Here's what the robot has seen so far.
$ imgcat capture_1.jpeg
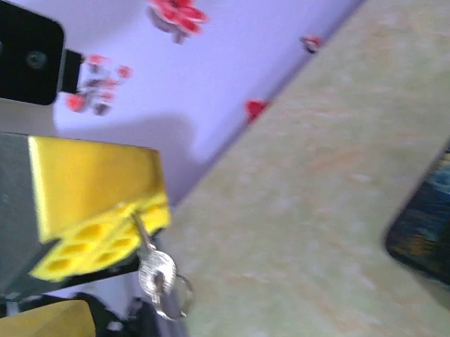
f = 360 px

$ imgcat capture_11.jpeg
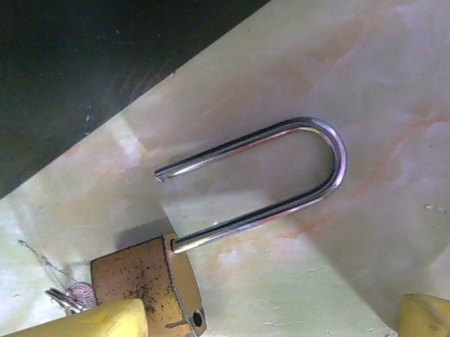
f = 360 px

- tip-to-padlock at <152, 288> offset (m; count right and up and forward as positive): (-0.033, 0.003, 0.006)
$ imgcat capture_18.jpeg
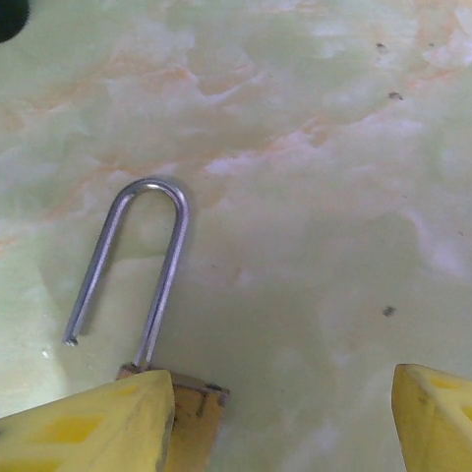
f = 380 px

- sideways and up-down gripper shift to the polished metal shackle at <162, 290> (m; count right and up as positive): (-0.036, 0.009)
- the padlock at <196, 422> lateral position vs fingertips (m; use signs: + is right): -0.024
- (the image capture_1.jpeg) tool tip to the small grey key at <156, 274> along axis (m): 0.024
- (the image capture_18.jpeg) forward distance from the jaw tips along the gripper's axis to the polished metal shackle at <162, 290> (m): 0.028
